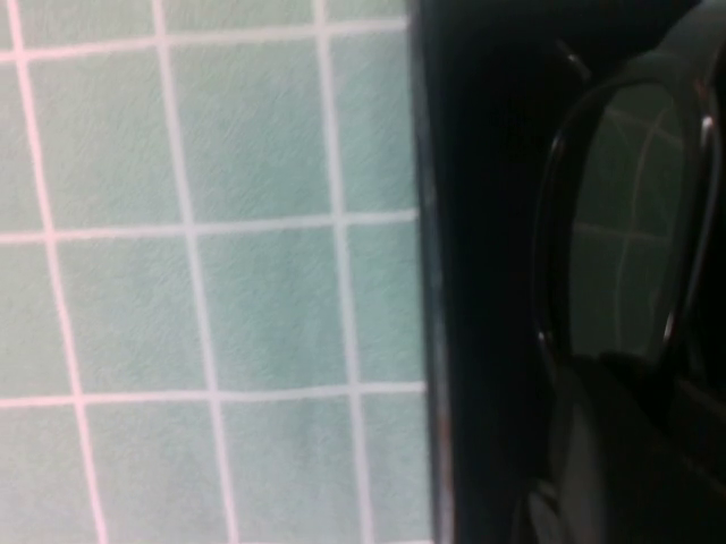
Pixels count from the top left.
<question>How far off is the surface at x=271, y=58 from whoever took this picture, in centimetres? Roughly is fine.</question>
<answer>22 centimetres</answer>
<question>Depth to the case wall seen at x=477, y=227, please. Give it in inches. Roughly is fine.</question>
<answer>8 inches</answer>
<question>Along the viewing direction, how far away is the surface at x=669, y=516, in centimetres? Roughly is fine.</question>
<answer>7 centimetres</answer>
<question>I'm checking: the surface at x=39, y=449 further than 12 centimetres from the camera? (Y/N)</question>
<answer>Y</answer>
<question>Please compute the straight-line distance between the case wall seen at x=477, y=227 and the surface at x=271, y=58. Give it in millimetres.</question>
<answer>83 millimetres</answer>
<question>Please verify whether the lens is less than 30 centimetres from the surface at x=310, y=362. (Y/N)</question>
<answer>Y</answer>
